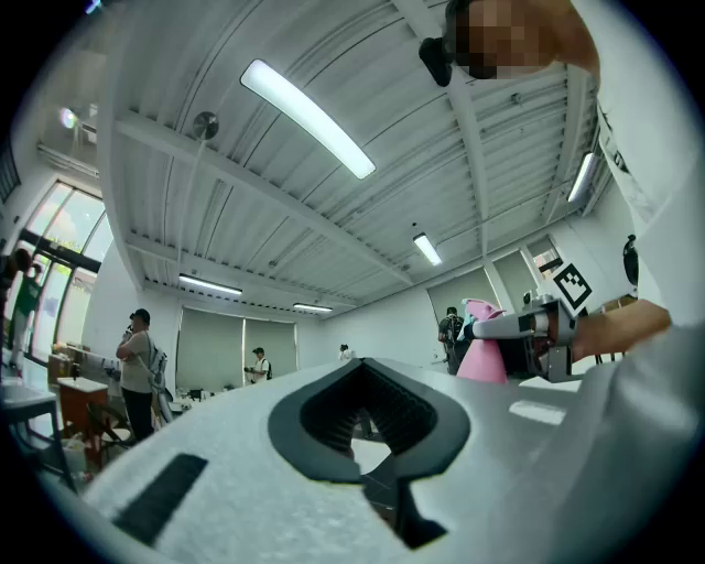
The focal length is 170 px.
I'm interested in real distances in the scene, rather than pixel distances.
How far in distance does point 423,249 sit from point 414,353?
285.1cm

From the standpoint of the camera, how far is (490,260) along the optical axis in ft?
11.28

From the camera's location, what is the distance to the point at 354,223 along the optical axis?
7.538ft

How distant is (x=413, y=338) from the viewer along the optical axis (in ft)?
13.62

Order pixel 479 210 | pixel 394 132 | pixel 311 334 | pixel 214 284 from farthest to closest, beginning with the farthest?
pixel 311 334
pixel 214 284
pixel 479 210
pixel 394 132

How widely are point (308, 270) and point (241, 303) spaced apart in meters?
2.76

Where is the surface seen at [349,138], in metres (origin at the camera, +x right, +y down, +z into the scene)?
(-0.050, -1.055, 1.016)

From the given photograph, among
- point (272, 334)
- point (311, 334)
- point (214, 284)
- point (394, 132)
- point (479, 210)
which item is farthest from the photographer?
point (311, 334)

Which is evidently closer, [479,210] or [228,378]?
[479,210]

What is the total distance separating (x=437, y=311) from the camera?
404.5cm

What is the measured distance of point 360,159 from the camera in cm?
117.8

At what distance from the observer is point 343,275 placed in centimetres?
375.2

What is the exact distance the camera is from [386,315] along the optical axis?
15.736 ft

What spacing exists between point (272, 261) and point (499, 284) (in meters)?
4.91

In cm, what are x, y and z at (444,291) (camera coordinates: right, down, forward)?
(230.7, 30.1, 406.8)

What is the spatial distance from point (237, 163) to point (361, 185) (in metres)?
1.36

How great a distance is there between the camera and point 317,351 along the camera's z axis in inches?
218.64

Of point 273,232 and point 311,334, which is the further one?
point 311,334

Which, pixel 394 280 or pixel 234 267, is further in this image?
pixel 394 280

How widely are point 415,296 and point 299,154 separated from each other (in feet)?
13.65

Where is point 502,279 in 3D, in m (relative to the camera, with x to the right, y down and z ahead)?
(3.457, -0.016, 3.192)

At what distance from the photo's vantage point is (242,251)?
2401 mm

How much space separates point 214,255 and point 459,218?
4.22 metres
